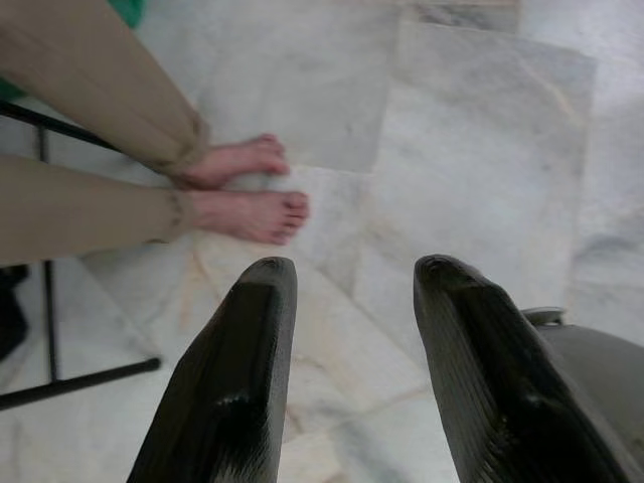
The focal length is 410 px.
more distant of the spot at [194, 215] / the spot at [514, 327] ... The spot at [194, 215].
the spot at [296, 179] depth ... 28 in.
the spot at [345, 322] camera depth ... 26 in.
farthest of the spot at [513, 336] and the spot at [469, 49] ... The spot at [469, 49].
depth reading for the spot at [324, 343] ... 27 in.
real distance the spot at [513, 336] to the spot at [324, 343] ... 25 in.
